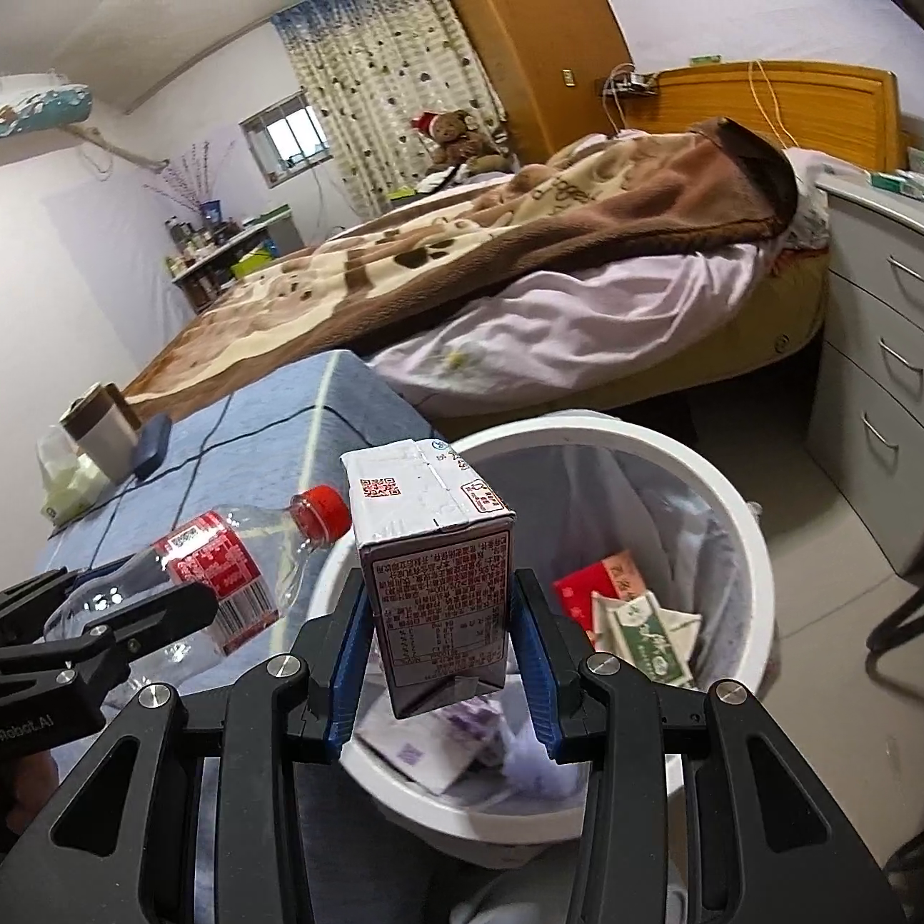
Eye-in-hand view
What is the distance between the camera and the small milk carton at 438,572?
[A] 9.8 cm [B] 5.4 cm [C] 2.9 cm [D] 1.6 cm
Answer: A
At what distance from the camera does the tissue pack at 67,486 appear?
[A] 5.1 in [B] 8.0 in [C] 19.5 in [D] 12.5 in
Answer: C
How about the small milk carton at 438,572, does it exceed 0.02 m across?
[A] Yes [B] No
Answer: A
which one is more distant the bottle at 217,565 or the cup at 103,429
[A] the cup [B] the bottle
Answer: A
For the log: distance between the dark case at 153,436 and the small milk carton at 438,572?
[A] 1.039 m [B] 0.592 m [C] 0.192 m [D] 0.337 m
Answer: B
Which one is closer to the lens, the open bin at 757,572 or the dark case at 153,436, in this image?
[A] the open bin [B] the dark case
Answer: A
